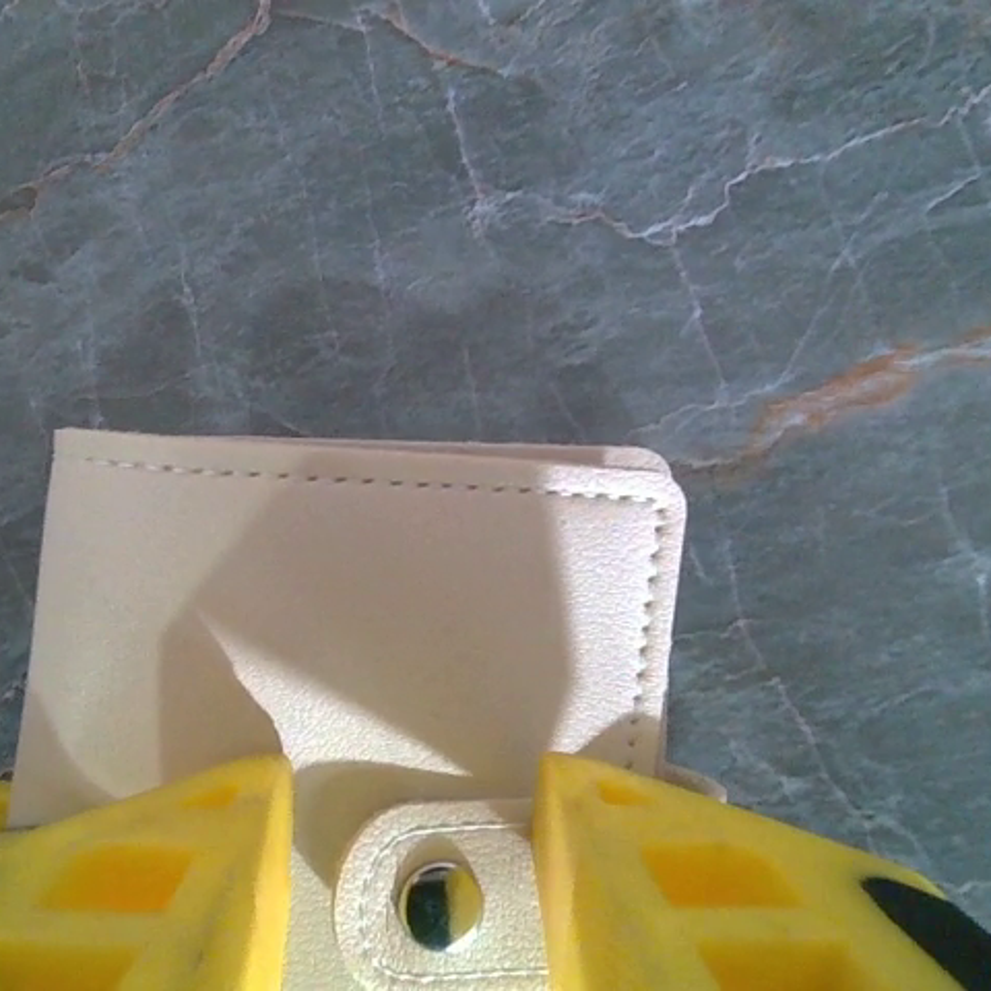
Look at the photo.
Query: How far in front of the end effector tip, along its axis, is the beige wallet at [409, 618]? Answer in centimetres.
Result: 1.1 cm
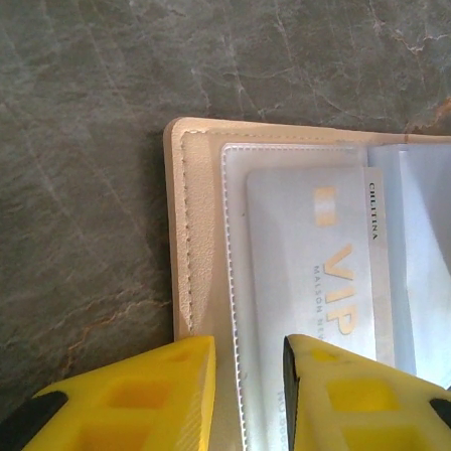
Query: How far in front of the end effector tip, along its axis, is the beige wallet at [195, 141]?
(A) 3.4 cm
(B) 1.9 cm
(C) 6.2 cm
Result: B
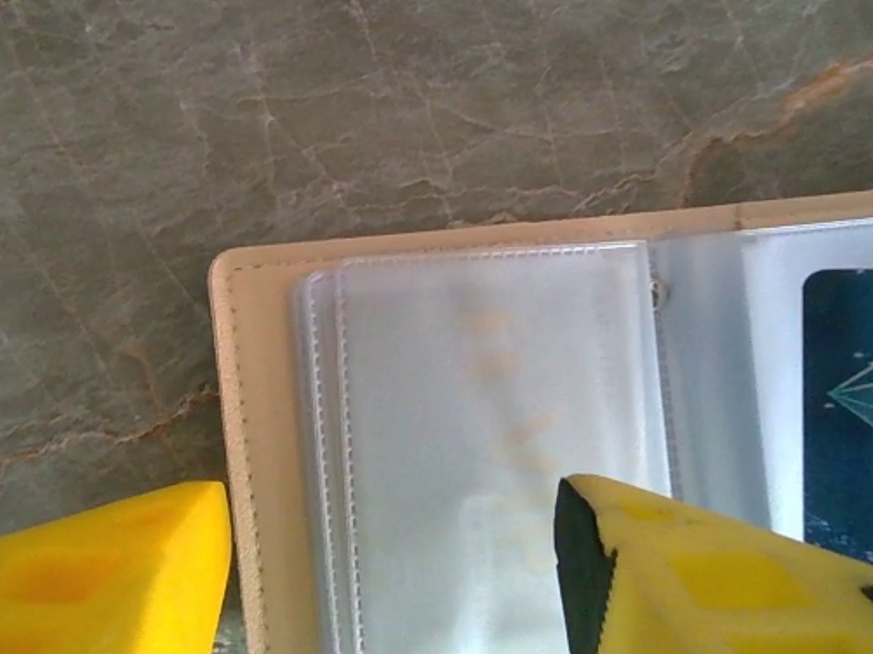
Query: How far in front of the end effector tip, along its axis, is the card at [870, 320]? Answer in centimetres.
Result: 1.3 cm
